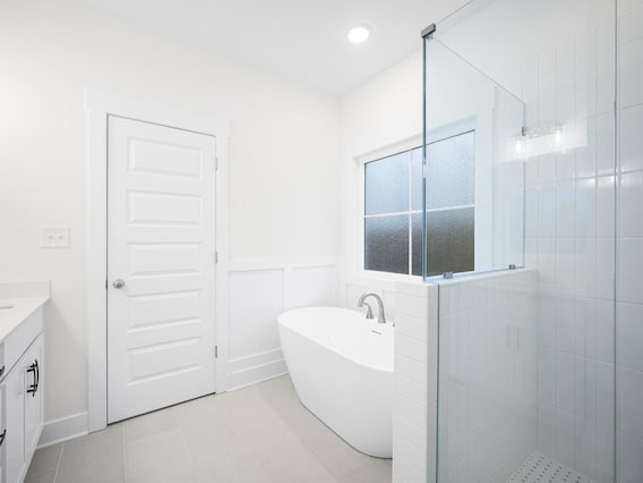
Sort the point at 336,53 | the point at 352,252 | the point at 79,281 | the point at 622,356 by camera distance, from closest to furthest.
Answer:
the point at 622,356 < the point at 79,281 < the point at 336,53 < the point at 352,252

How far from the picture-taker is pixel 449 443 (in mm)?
1120

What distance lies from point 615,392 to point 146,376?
252 centimetres

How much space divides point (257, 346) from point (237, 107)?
1967 mm

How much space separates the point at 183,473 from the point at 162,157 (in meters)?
1.88

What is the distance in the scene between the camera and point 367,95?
2.69 metres

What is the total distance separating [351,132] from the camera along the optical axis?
2.88 meters

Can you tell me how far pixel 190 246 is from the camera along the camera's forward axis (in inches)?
82.8

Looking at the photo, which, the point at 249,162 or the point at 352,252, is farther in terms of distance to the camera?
the point at 352,252

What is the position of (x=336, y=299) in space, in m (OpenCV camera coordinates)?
(0.15, 0.58, 2.95)

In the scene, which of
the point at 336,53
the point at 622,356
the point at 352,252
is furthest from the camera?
the point at 352,252

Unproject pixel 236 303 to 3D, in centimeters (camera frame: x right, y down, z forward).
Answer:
(-69, 50, 233)

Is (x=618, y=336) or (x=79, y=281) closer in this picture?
(x=618, y=336)

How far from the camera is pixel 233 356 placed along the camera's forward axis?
90.7 inches

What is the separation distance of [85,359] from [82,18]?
2.09 metres

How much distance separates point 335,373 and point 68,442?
5.27 feet

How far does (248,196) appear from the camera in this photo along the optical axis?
2401 mm

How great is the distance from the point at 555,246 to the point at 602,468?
0.95m

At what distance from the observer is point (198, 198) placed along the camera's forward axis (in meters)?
2.13

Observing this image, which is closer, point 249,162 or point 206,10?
point 206,10

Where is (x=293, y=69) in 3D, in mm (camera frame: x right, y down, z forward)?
(-244, -1478, 2520)

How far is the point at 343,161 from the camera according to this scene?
298cm

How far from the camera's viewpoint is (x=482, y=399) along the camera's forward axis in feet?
3.94
